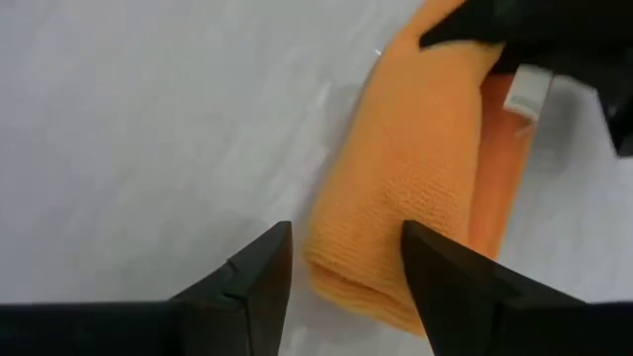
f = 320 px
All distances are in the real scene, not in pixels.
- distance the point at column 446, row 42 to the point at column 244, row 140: 0.101 meters.
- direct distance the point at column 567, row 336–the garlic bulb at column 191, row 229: No garlic bulb visible.
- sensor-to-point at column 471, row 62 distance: 0.138 meters.
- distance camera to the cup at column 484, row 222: Not in the image.
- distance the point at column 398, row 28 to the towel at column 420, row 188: 0.109 meters.
